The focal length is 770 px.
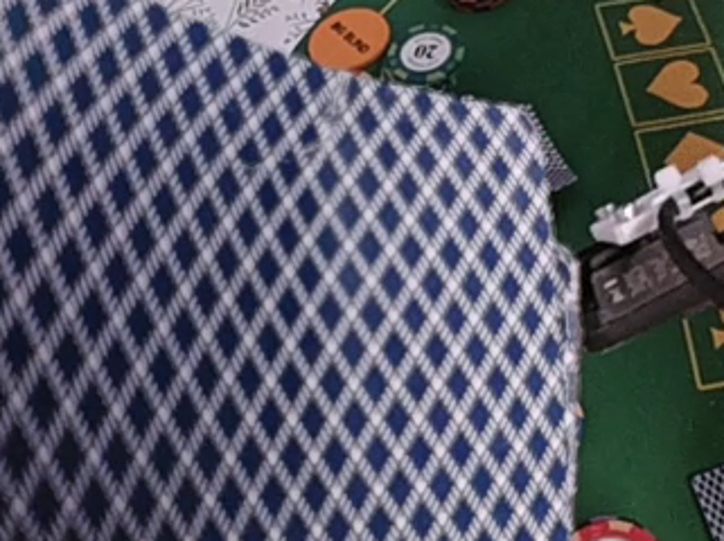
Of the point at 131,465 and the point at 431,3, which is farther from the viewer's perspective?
the point at 431,3

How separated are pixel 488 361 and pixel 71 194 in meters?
0.039

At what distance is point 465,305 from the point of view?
70 millimetres

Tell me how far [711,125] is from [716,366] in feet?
0.406

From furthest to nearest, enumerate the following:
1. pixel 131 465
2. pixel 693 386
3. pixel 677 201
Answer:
1. pixel 693 386
2. pixel 677 201
3. pixel 131 465

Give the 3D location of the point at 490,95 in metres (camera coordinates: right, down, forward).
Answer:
(0.067, -0.090, 0.388)

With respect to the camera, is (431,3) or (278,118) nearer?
(278,118)

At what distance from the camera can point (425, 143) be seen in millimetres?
72

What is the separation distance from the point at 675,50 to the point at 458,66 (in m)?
0.117

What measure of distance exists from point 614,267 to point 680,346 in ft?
0.434

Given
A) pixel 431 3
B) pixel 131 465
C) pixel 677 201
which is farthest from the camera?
pixel 431 3

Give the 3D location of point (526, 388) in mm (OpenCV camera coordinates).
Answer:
(15, 11, 71)

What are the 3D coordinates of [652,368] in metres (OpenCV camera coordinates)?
(0.120, 0.041, 0.301)

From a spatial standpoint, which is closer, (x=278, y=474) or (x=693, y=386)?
(x=278, y=474)

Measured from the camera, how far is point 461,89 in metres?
0.396

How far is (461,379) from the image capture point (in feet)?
0.222

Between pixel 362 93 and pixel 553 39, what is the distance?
35.8cm

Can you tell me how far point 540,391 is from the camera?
72mm

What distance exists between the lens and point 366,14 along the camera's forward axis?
43.6 centimetres

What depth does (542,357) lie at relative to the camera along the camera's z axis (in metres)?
0.073

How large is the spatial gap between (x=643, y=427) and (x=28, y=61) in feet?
0.945

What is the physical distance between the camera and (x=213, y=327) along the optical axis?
0.187 feet

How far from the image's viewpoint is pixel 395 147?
0.230 feet
